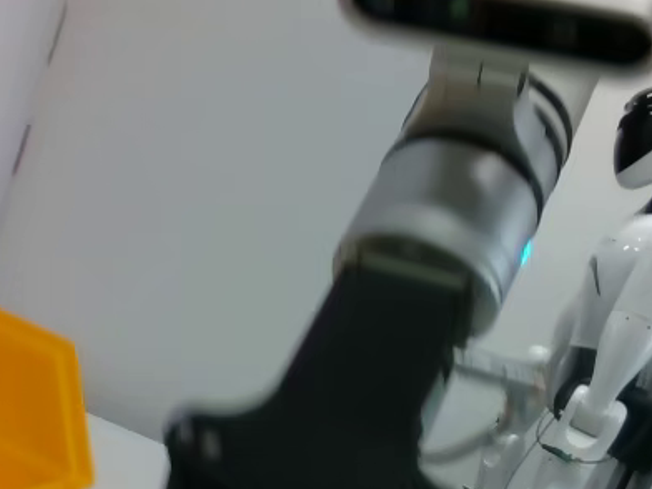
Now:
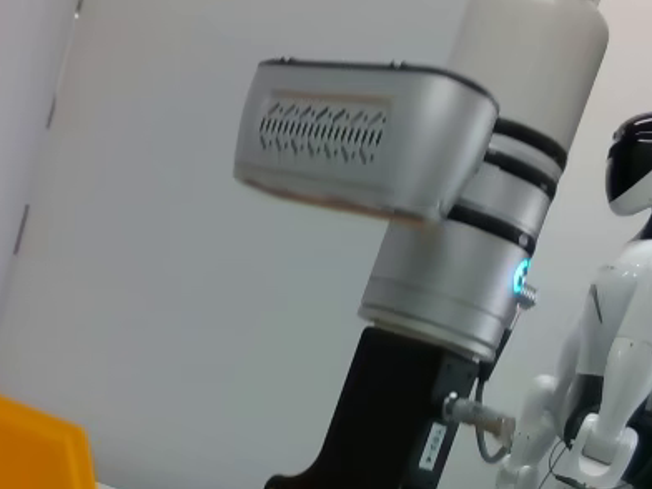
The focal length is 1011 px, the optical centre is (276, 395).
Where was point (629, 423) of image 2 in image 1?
[619, 397]
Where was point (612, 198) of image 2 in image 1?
[619, 170]
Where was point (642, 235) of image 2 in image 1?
[646, 209]
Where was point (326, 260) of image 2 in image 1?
[329, 201]
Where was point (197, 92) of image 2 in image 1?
[208, 19]
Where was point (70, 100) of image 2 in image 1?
[79, 19]
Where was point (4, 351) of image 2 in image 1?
out of view
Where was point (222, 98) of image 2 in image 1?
[233, 27]
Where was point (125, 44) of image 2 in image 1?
out of view
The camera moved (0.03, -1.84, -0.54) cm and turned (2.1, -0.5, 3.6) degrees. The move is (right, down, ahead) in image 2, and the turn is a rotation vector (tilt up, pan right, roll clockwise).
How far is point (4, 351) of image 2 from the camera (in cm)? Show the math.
Match in image 1: out of view, so can't triangulate
Estimated depth ≈ 88.3 cm
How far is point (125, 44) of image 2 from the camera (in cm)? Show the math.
Match in image 1: out of view, so can't triangulate
Estimated depth ≈ 83.3 cm
